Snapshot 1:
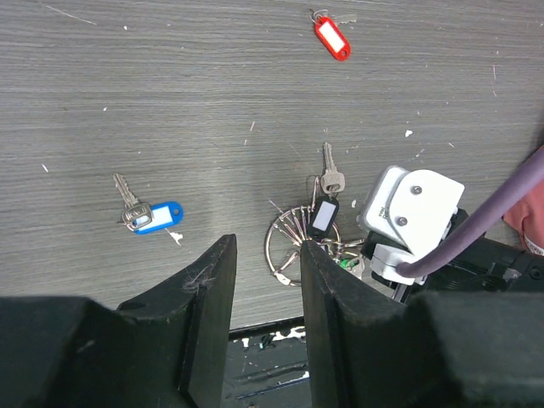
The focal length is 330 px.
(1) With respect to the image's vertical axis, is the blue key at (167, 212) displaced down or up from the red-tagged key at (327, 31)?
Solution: down
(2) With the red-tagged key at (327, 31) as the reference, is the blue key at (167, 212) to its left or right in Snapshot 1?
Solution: left
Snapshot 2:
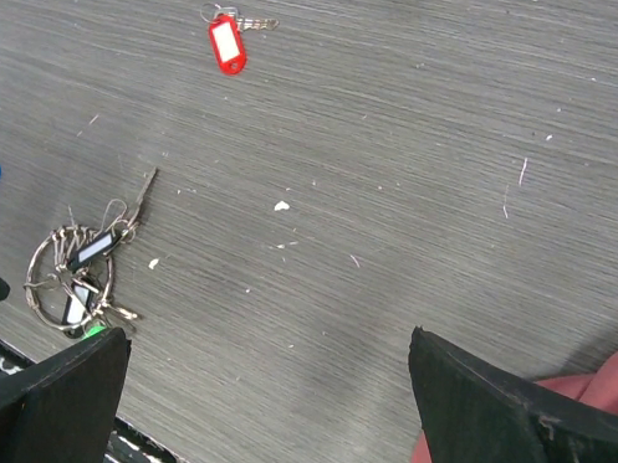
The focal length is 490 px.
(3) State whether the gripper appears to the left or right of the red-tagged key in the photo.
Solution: right
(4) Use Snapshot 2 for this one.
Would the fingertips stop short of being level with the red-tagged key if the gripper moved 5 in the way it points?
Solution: Yep
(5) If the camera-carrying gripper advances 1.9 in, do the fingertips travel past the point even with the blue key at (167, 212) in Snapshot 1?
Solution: Nope
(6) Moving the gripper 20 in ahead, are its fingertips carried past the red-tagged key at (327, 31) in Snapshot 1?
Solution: Yep
